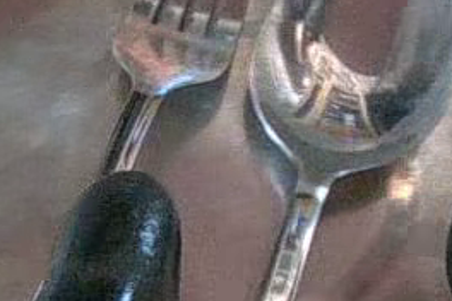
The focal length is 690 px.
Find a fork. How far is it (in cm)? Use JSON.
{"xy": [177, 36], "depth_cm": 14.0}
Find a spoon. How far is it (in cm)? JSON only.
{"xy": [360, 40], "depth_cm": 13.2}
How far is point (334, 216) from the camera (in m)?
0.128
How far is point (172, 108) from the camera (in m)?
0.137
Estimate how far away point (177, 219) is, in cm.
9.2
